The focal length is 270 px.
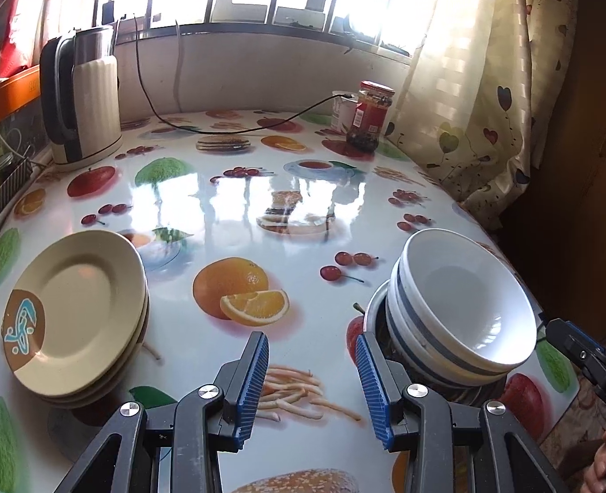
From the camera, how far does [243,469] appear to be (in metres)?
0.118

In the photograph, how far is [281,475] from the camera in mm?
119

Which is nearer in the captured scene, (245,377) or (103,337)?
(245,377)

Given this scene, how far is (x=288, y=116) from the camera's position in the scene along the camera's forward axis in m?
0.589

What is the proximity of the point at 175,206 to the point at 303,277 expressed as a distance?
168 mm

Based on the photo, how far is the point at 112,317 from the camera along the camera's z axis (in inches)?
5.84

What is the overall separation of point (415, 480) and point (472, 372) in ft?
0.313

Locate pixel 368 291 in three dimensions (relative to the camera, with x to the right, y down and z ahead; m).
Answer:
(0.060, 0.041, 0.240)

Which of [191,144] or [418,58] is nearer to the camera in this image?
[191,144]

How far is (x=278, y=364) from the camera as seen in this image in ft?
0.580

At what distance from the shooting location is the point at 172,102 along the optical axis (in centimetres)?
51.8

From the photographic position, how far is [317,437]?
0.465ft

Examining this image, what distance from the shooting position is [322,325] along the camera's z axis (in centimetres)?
20.6

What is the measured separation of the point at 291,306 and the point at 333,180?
0.735 feet

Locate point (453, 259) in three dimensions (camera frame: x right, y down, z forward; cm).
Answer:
(10.7, 0.7, 17.1)

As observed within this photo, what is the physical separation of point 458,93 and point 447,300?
55.4cm

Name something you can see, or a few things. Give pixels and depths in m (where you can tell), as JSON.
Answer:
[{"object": "metal dish", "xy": [376, 310], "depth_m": 0.174}, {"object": "table", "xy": [232, 204], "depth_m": 0.300}, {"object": "kettle", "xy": [87, 102]}, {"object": "jar", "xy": [369, 115], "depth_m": 0.447}]

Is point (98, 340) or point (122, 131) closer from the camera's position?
point (98, 340)
